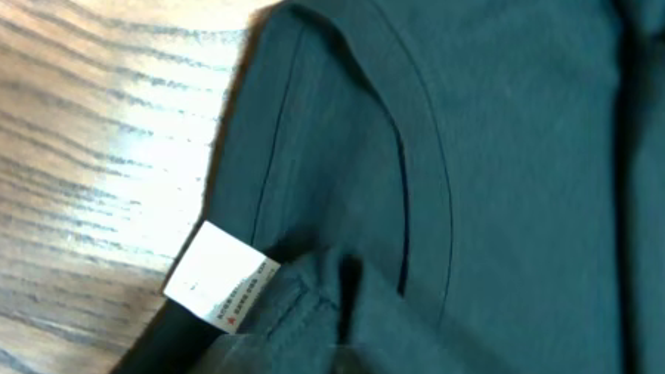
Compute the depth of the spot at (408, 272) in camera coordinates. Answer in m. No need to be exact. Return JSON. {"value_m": 0.18}
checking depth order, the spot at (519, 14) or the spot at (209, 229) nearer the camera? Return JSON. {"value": "spot at (209, 229)"}
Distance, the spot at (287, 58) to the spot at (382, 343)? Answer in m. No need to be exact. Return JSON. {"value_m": 0.10}
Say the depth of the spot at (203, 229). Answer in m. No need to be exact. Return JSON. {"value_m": 0.15}
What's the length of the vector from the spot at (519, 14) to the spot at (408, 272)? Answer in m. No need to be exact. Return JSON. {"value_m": 0.12}
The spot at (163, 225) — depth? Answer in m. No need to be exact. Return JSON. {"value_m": 0.15}
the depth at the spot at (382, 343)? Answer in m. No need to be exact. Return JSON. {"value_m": 0.17}
